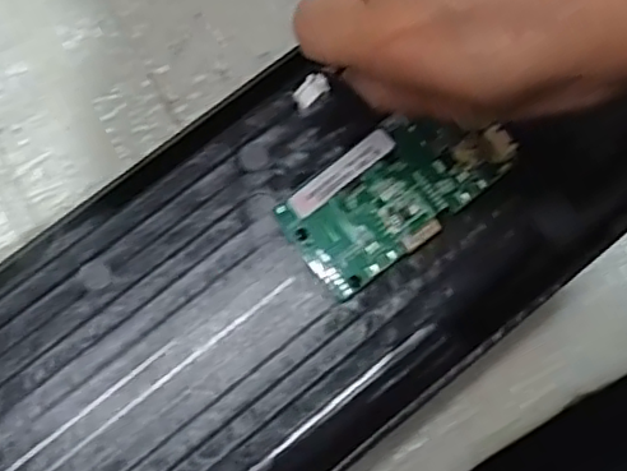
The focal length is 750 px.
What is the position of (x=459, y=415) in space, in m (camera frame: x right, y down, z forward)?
(0.058, 0.071, 0.296)

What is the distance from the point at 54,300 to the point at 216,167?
0.08 metres

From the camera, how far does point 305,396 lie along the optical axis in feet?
0.96

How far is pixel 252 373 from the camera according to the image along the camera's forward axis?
294 mm

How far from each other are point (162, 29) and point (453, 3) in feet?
0.52

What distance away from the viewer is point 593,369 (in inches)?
11.75

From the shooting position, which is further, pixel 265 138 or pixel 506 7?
pixel 265 138

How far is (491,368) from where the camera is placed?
29.9cm

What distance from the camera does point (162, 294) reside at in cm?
30.2

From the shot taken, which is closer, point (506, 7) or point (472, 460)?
point (506, 7)

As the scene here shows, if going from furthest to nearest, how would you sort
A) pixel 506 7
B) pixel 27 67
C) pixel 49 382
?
pixel 27 67
pixel 49 382
pixel 506 7

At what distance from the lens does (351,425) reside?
29.0cm

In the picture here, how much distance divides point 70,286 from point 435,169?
154 mm

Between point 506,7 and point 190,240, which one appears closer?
point 506,7

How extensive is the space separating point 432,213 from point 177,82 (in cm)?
12.2

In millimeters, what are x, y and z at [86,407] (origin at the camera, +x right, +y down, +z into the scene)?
(-88, 66, 292)

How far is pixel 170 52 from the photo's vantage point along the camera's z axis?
0.33m

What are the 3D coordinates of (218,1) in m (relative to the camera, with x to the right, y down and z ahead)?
(-0.042, -0.103, 0.333)

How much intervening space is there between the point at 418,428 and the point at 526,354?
0.05m

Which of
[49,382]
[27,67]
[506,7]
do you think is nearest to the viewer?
[506,7]

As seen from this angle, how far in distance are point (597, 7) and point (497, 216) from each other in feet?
0.38

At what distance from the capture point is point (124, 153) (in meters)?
0.32

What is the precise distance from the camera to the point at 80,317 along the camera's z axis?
29.9 cm
